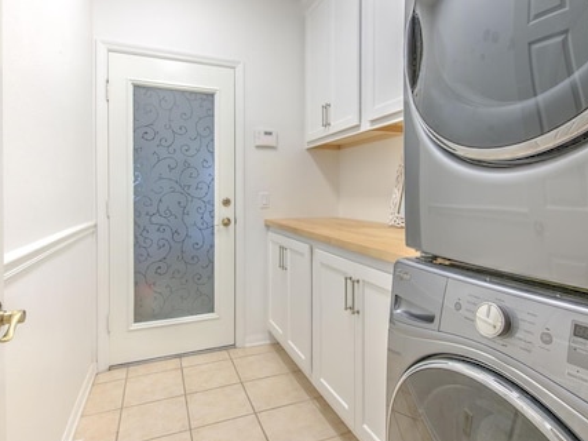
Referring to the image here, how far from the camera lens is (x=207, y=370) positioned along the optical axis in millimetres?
2202

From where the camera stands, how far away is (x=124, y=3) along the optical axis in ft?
7.04

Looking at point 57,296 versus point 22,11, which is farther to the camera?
point 57,296

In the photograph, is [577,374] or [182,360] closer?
[577,374]

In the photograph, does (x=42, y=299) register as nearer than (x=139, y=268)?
Yes

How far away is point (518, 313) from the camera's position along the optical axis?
52 cm

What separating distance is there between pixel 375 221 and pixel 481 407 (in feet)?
5.57

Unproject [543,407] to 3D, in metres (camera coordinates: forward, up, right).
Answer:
(0.50, -0.27, 0.36)

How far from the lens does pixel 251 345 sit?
2.51 meters

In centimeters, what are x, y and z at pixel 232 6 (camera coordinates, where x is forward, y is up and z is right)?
(235, 151, -43)

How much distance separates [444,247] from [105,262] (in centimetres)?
212

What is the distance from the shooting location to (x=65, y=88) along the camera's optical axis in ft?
4.91

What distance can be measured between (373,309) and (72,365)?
55.1 inches

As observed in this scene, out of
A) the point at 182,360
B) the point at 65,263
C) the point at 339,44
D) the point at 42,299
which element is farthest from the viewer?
the point at 182,360

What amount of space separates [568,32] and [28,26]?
4.60ft

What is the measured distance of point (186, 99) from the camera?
7.51 ft

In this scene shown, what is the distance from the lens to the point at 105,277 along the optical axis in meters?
2.20

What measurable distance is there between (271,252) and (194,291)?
1.92 feet

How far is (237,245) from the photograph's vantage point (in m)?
2.44

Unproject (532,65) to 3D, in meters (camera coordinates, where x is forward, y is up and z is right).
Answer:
(0.50, 0.24, 0.36)

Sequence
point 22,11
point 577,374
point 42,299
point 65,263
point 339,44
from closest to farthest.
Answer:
point 577,374 → point 22,11 → point 42,299 → point 65,263 → point 339,44

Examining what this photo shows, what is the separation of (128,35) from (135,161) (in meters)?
0.80

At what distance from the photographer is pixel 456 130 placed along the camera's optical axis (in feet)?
2.04
